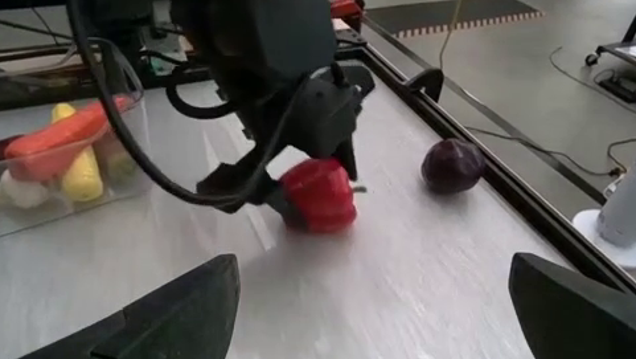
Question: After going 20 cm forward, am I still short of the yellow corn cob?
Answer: Yep

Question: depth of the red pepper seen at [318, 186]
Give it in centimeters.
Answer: 38.8

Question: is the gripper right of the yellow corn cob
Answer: Yep

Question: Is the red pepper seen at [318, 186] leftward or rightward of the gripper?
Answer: left

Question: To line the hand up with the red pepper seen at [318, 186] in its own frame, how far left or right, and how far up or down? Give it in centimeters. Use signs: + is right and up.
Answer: -2.8, -6.7

